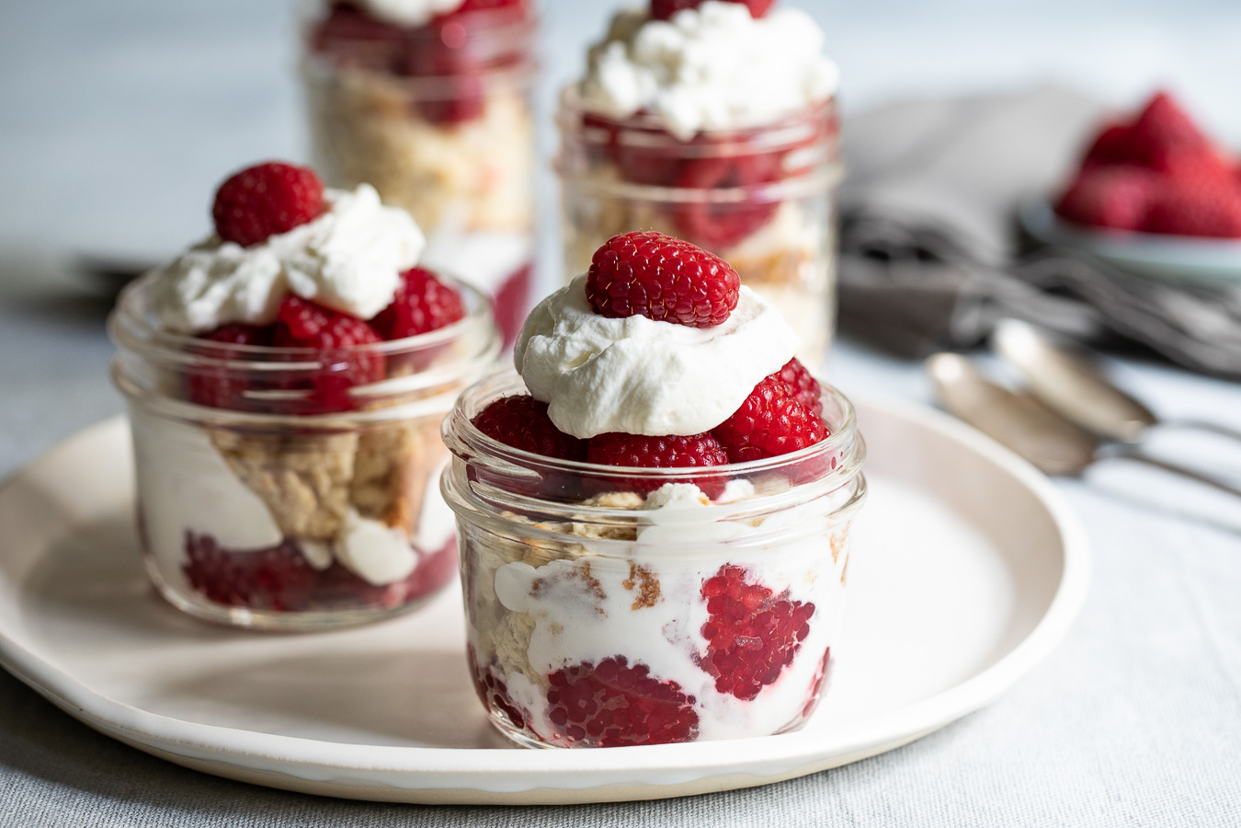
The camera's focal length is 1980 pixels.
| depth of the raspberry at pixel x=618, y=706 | 325 mm |
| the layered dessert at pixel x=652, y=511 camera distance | 315 mm |
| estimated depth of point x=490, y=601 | 335 mm |
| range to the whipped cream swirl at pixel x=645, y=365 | 321 mm |
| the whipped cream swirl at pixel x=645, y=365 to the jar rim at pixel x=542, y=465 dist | 24 mm |
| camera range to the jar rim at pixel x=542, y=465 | 324 mm |
